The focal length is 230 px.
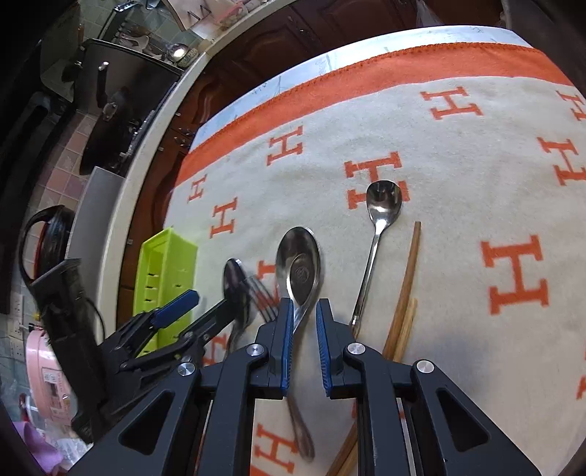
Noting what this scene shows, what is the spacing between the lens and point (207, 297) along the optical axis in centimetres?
23.1

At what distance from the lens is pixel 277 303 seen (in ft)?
0.579

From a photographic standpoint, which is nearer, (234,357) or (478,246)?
(234,357)

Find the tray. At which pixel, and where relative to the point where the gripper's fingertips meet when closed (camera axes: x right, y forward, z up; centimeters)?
(165, 271), offset (-15.6, 8.9, 1.4)

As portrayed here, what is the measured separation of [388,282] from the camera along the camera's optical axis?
0.440 ft

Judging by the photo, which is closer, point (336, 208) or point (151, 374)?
point (151, 374)

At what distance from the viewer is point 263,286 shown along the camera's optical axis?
18.9 cm

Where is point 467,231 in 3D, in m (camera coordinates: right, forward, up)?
(0.102, 0.112, 0.013)

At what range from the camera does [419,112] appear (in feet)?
0.476

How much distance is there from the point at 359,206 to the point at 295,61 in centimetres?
79.9

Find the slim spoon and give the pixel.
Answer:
[383,205]

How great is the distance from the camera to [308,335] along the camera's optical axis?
0.155 metres

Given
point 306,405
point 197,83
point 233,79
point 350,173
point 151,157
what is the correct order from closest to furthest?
point 306,405 < point 350,173 < point 151,157 < point 197,83 < point 233,79

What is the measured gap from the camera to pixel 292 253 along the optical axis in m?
0.174

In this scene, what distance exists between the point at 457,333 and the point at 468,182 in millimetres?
98

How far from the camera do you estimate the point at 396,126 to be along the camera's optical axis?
0.508ft

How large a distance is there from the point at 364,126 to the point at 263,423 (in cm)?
27.8

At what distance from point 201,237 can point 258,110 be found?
203 millimetres

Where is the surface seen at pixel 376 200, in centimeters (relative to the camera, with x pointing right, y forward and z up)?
(4.9, 14.3, 3.5)
